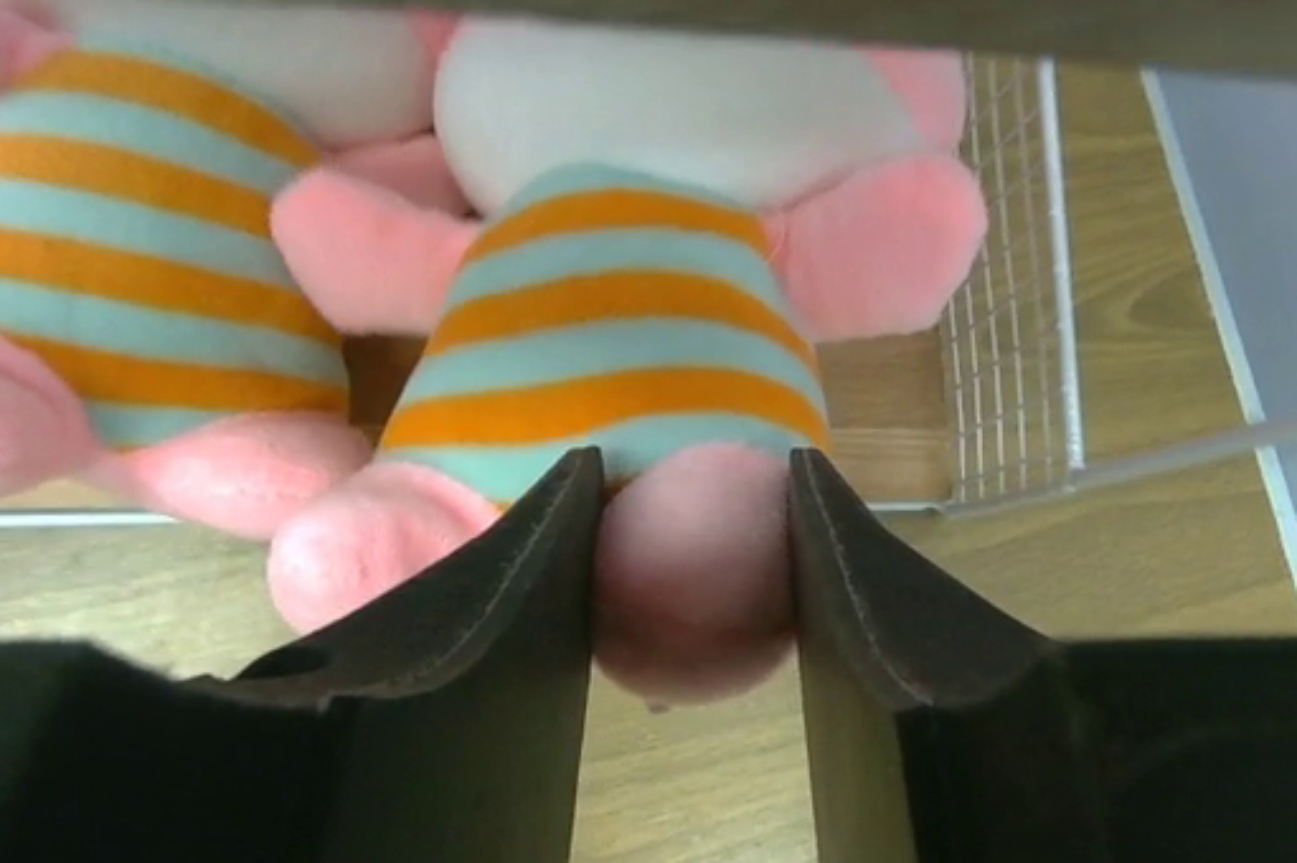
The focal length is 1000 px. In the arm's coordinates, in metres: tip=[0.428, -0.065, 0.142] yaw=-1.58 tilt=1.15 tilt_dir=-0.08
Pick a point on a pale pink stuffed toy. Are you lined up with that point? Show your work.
Pale pink stuffed toy: pixel (709, 206)
Going straight down, the gripper lands at: (694, 472)
Gap right in the image: about 0.006 m
Gap up in the image: about 0.053 m
Image right, in the arm's axes = (cos(yaw), sin(yaw)) = (cos(-1.58), sin(-1.58)) = (-0.009, -1.000)
Image up, in the arm's axes = (-sin(yaw), cos(yaw)) = (1.000, -0.009)
Move = gap right * image right + gap up * image up = 0.006 * (-0.009, -1.000) + 0.053 * (1.000, -0.009) = (0.053, -0.006) m
New position = tip + move = (0.428, -0.065) + (0.053, -0.006) = (0.481, -0.071) m
Length of the move = sqrt(0.053^2 + (-0.006)^2) = 0.053 m
Lined up (within 0.02 m)? 0.053 >= 0.02, so no
